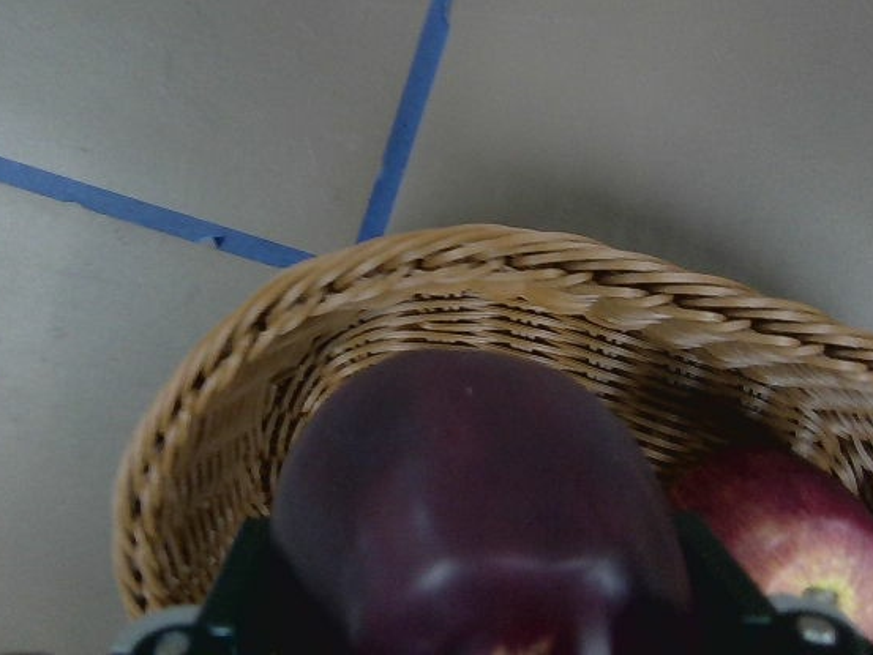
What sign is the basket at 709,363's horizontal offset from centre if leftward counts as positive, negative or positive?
negative
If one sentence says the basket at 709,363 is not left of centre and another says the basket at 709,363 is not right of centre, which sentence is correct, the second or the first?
the first
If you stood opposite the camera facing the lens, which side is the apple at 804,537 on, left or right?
left
